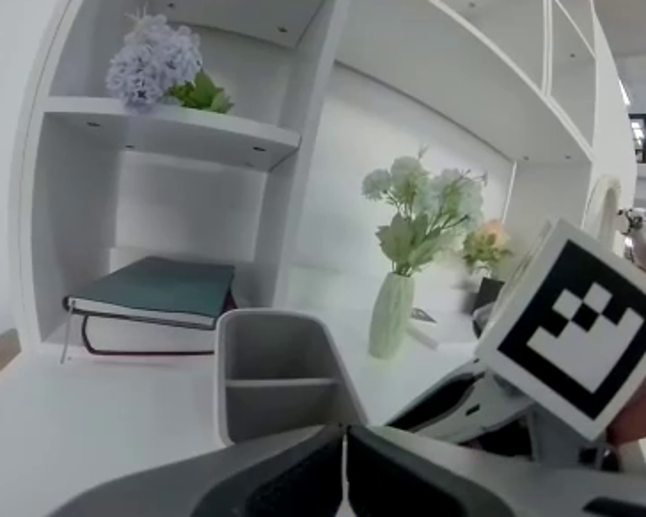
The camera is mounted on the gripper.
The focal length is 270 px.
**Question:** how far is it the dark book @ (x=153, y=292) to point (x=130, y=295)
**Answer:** approx 2.6 cm

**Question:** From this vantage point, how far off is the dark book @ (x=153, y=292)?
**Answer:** Around 26.2 cm.

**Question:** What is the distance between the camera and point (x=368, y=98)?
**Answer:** Roughly 53.2 cm from the viewpoint.

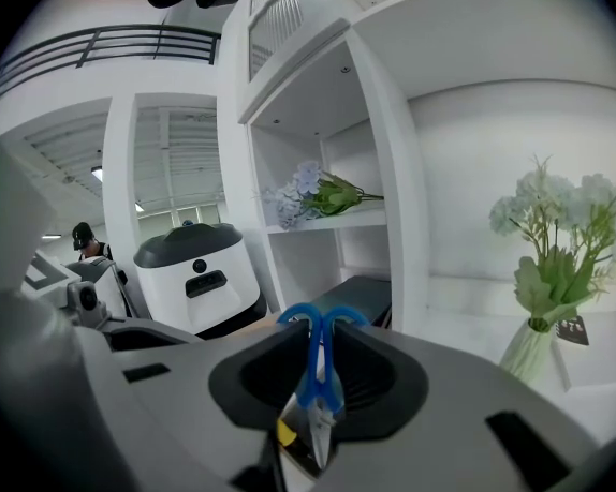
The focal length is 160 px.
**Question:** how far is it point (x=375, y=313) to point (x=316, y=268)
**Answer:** approx 21.4 cm

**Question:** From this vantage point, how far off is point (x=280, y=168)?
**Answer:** Around 35.9 cm.

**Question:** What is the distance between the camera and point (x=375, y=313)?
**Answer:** Roughly 26.7 cm from the viewpoint.

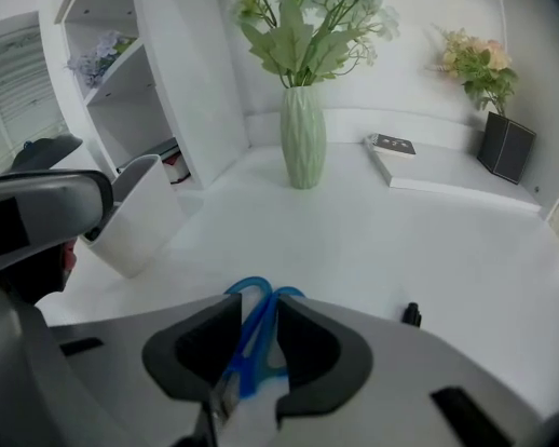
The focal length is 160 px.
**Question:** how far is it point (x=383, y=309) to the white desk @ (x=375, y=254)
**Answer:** approx 5.0 cm

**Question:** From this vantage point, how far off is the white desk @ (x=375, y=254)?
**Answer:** Around 14.0 cm.

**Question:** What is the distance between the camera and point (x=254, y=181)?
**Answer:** Roughly 25.9 cm from the viewpoint.

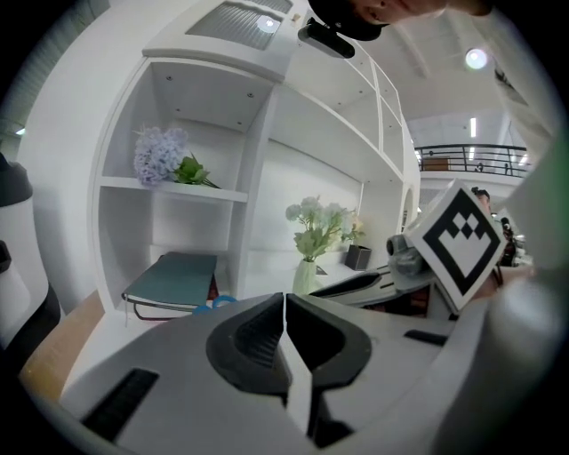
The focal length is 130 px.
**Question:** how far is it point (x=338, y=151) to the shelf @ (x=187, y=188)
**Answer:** approx 49.8 cm

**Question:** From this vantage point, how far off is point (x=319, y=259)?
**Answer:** Around 64.1 cm.

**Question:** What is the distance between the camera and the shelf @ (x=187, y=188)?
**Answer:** Roughly 17.1 cm from the viewpoint.

